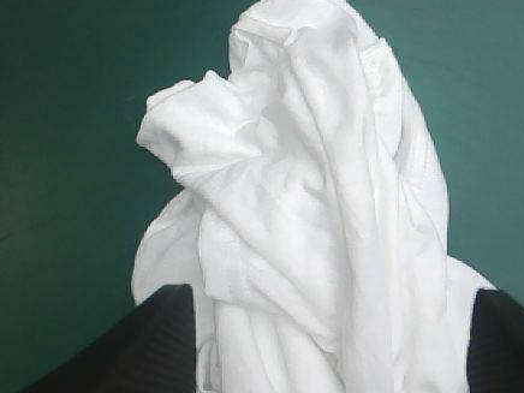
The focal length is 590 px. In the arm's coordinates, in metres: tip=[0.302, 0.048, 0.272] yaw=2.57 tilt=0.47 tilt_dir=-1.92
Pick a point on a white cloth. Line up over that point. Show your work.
White cloth: at (304, 230)
Where the gripper would land: (355, 287)
Offset right in the picture ≈ -0.020 m
Offset up in the picture ≈ 0.020 m
Picture right, in the arm's axes = (cos(yaw), sin(yaw)) = (cos(2.57), sin(2.57)) = (-0.841, 0.541)
Picture up, in the arm's axes = (-sin(yaw), cos(yaw)) = (-0.541, -0.841)
Move = offset right · picture right + offset up · picture up = -0.020 · (-0.841, 0.541) + 0.020 · (-0.541, -0.841) = (0.006, -0.028) m
Target = tip + move = (0.302, 0.048) + (0.006, -0.028) = (0.308, 0.020) m
Length of the move = √(0.006² + (-0.028)²) = 0.029 m
Lined up before the move (within 0.02 m)? 0.029 ≥ 0.02, so no
